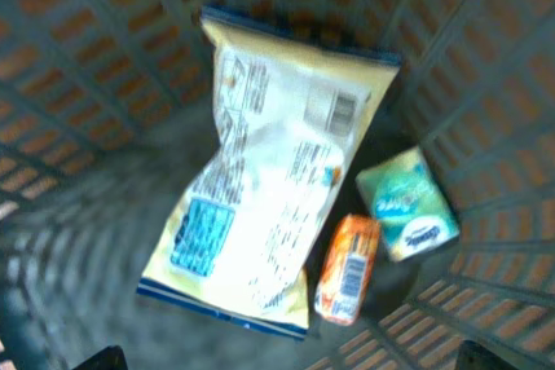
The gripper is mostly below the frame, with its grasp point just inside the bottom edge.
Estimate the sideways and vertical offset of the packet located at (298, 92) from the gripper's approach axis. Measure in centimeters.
0.2 cm to the right, 2.5 cm up
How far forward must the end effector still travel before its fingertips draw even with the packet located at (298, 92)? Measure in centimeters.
21.5 cm
